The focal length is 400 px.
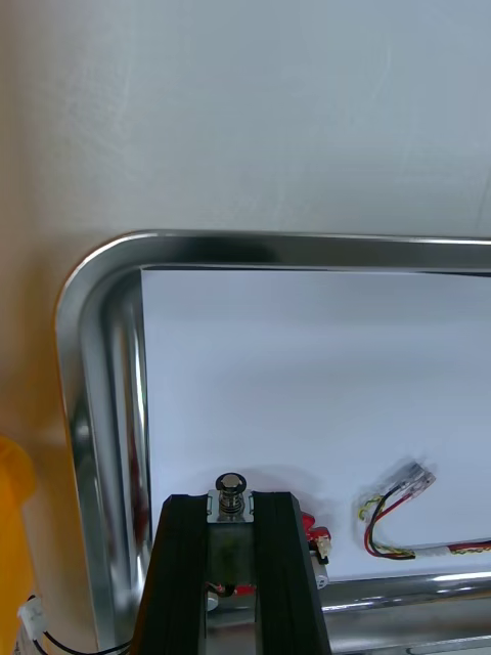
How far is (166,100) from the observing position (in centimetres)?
15.1

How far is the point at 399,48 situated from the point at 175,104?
0.089 metres

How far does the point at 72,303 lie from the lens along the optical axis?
143mm

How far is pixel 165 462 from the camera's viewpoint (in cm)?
20.6

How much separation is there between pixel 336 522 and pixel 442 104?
224mm

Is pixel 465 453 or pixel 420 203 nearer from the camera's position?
pixel 420 203

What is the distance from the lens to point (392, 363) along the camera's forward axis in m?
0.201

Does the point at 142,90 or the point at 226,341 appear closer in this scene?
the point at 142,90

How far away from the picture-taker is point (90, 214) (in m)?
0.162

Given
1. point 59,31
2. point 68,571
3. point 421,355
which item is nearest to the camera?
point 59,31

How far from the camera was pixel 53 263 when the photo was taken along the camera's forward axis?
16.7 centimetres

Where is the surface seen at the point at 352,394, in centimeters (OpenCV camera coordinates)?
(6.0, 3.9, 20.5)

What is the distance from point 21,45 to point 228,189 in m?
0.088

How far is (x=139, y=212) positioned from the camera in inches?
6.46

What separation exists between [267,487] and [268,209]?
14.9 centimetres

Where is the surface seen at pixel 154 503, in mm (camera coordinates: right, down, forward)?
(-43, 100, 215)

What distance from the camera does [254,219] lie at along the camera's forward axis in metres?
0.171

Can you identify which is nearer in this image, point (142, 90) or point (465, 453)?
point (142, 90)

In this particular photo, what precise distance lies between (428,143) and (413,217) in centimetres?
3.0

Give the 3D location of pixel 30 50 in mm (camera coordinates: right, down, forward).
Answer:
(-73, -95, 141)

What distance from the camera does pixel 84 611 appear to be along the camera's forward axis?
0.784 feet

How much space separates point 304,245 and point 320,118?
0.183 feet

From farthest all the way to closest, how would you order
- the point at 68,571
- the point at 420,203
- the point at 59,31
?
1. the point at 68,571
2. the point at 420,203
3. the point at 59,31
